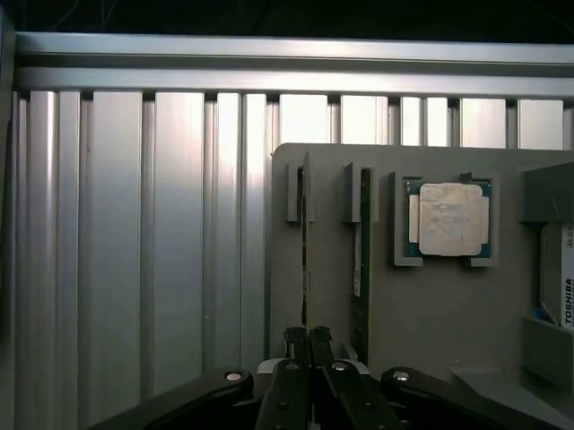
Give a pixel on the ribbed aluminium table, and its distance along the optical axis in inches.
[134, 252], 8.8 in
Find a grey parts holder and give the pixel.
[431, 313]
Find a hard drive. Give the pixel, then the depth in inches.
[561, 288], 7.9 in
